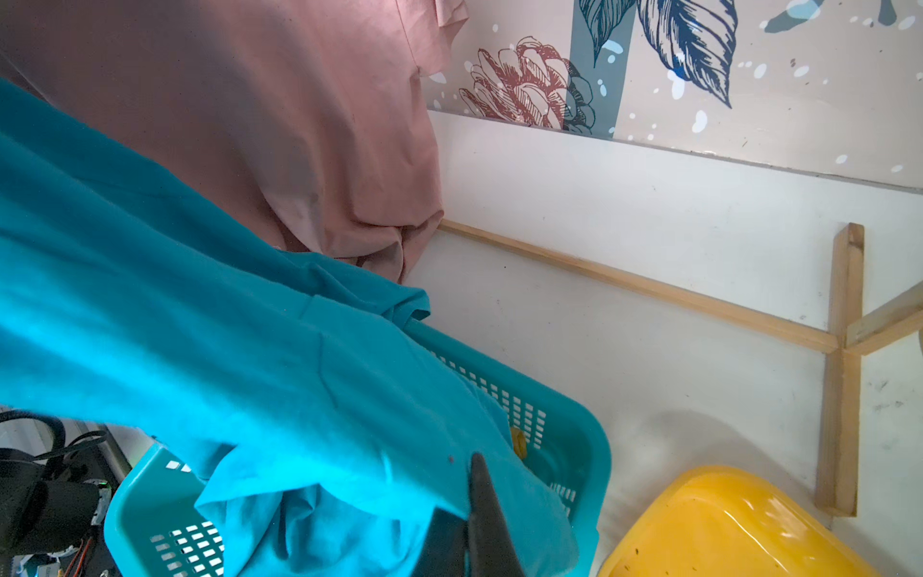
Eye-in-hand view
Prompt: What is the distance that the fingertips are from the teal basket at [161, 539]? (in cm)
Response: 35 cm.

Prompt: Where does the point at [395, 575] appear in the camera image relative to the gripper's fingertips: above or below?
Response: Below.

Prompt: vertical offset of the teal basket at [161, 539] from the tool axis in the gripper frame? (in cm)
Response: Down by 22 cm.

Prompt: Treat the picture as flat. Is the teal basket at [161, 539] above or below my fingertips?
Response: Below.

